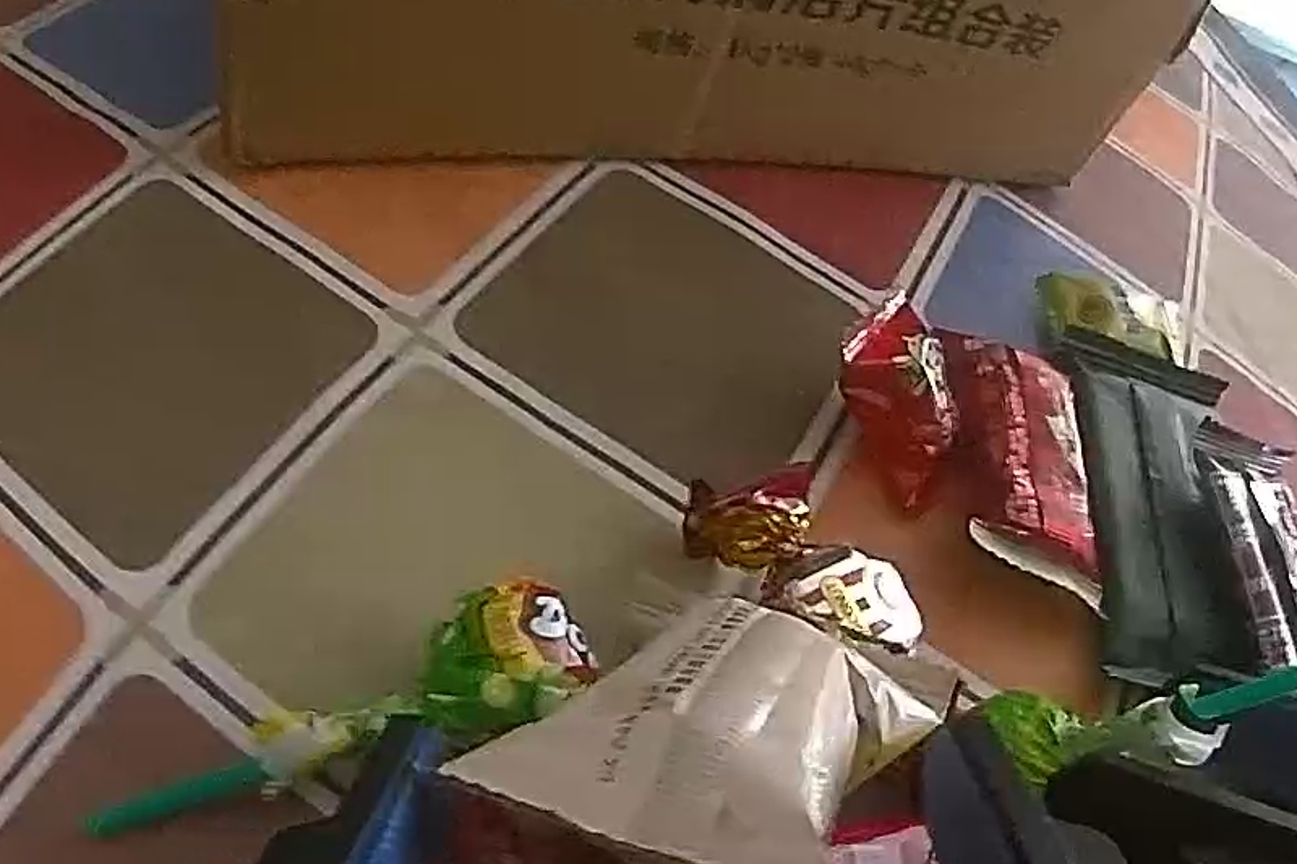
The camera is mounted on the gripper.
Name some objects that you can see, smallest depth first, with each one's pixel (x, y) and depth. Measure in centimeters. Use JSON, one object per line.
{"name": "green wrapped lollipop", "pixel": [508, 652], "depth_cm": 12.5}
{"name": "red snack packet", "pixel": [894, 380], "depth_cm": 17.9}
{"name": "red snack packet", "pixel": [1018, 420], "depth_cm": 18.4}

